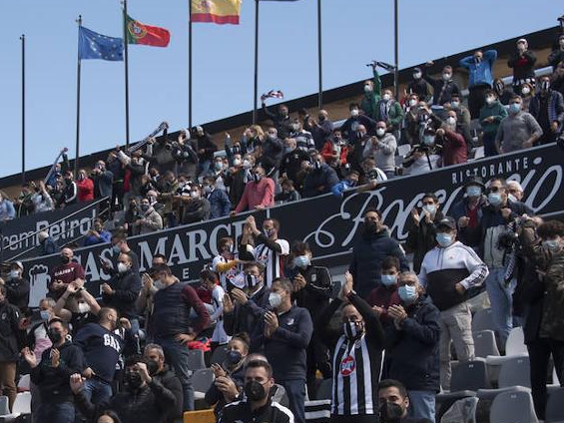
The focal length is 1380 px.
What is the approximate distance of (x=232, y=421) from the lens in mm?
8325

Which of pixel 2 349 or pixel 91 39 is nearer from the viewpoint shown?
pixel 2 349

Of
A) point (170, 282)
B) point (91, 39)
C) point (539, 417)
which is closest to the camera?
point (539, 417)

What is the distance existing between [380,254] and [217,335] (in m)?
2.91

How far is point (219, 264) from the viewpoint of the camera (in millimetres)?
15165

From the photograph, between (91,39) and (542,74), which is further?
(91,39)

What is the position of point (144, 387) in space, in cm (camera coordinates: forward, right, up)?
(1045, -105, -134)

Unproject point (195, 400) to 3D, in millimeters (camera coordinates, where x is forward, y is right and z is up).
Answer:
(14236, -895, -1958)

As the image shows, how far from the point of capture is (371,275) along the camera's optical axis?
43.2ft

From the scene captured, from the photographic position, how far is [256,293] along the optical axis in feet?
45.8

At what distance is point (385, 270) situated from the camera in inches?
443

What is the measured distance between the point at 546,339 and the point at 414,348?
3.79 ft

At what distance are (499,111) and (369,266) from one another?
5597 millimetres

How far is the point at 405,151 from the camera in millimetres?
21346

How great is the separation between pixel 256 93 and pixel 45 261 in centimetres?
1246

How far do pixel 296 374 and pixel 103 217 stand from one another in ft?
45.4

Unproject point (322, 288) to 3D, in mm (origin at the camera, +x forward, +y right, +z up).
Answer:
(12380, 363, -690)

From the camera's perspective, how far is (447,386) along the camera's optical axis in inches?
477

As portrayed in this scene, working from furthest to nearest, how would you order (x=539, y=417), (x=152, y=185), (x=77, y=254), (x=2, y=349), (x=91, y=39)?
(x=91, y=39) > (x=152, y=185) > (x=77, y=254) > (x=2, y=349) > (x=539, y=417)

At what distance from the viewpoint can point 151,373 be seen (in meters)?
10.7

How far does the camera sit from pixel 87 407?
38.7 feet

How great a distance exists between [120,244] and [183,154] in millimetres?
9241

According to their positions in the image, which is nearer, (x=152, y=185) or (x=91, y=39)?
(x=152, y=185)
